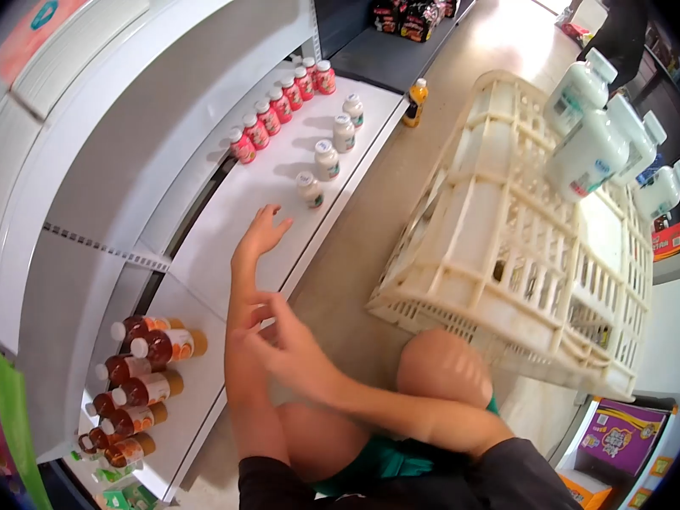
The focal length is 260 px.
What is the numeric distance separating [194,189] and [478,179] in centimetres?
79.7

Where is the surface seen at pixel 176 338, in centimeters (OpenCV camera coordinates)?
(-36.7, 19.0, 48.5)

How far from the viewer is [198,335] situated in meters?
0.583

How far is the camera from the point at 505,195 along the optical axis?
185mm

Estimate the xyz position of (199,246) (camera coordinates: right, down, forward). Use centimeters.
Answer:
(-40.5, -2.5, 67.7)

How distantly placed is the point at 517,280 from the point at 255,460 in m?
0.364

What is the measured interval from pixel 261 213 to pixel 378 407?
411 mm

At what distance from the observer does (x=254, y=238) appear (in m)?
0.445

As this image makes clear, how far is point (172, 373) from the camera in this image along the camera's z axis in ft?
1.814

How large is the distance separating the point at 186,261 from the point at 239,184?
10.84 inches

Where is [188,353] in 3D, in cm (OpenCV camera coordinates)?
(-35.8, 23.6, 51.7)

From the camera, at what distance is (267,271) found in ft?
2.125

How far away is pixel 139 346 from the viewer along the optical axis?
1.248 feet

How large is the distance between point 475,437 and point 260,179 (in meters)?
0.762

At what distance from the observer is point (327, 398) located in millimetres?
221

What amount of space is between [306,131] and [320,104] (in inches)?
5.78

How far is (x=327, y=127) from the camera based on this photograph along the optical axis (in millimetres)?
714

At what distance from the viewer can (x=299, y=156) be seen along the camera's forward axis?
0.706 m
